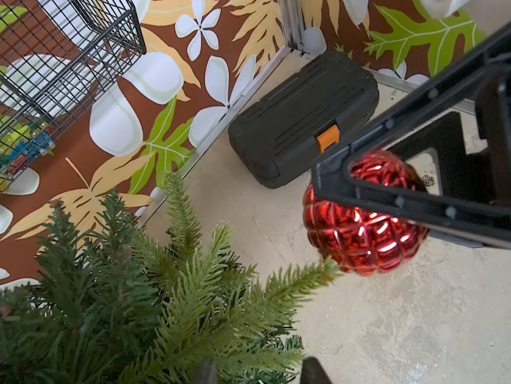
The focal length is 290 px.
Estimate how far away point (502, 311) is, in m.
0.36
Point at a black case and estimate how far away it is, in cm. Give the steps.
Position in the image: (304, 117)
Edges: (245, 165), (369, 70)
Apparent size = sqrt((369 - 245)^2 + (165 - 70)^2) = 156 px
Physical size: about 25.1 cm
Depth = focal length * physical size / apparent size = 290 * 25.1 / 156 = 46.7 cm
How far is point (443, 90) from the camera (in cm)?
9.7
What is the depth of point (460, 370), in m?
0.35
